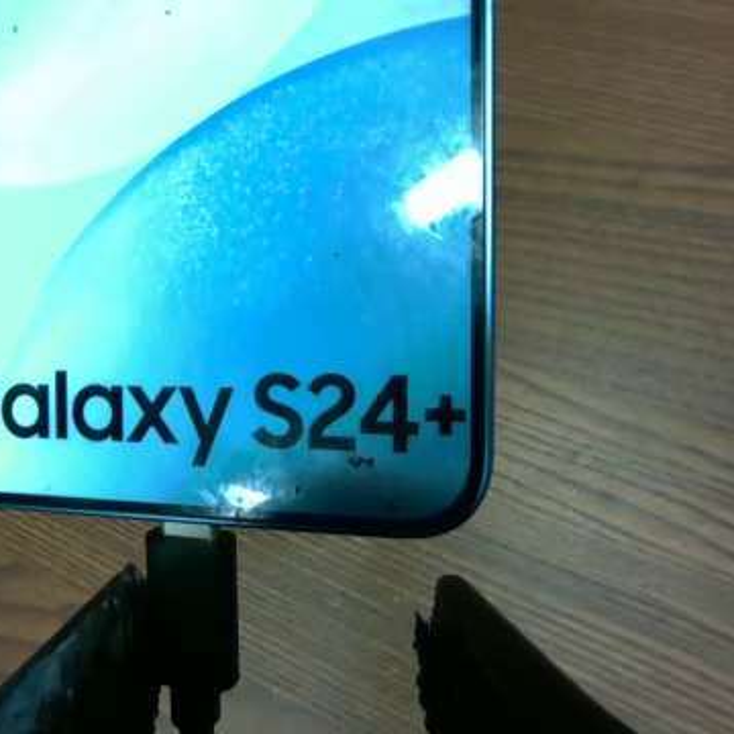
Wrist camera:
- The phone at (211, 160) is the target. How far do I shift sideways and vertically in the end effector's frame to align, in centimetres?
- Move the gripper 1.1 centimetres to the left and 6.1 centimetres up.
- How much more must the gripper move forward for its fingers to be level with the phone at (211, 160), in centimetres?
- 0.6 centimetres in the pointing direction.
